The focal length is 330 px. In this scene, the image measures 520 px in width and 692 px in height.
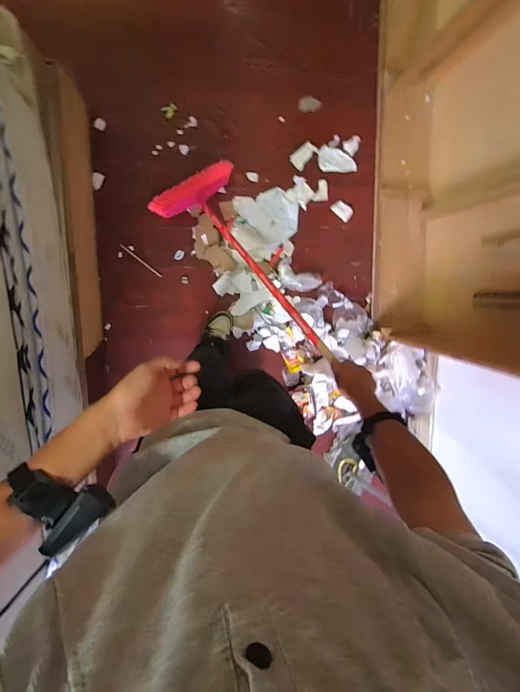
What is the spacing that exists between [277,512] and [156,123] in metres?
1.39

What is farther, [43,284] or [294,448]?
[43,284]

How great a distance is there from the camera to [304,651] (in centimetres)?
17.2

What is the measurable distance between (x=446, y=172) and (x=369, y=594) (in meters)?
1.47

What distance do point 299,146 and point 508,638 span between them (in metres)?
1.40

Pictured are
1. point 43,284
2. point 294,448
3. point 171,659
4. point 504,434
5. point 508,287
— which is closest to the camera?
point 171,659

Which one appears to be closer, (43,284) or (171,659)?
(171,659)

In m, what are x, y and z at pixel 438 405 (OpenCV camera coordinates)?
(0.759, 0.253, 1.456)

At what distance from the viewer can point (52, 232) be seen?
771 mm

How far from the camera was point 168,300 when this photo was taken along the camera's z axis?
1299 mm

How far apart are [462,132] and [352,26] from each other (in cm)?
59.1

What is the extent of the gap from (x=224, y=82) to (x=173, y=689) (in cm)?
153.9

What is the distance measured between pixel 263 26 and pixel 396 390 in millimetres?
1554

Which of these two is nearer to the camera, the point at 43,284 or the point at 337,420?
the point at 43,284

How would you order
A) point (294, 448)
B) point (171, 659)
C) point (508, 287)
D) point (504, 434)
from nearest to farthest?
point (171, 659) < point (294, 448) < point (508, 287) < point (504, 434)

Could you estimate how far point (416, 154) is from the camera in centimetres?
134.7

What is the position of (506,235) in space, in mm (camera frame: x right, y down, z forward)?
(740, -336, 1019)

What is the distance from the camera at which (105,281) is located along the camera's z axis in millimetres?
1219

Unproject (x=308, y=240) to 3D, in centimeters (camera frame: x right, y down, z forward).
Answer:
(19.8, -44.4, 136.6)

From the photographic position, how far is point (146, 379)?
0.40 m

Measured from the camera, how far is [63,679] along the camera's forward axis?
169mm

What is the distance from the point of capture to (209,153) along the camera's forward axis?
120.9cm

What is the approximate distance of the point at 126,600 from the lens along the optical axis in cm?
20.5
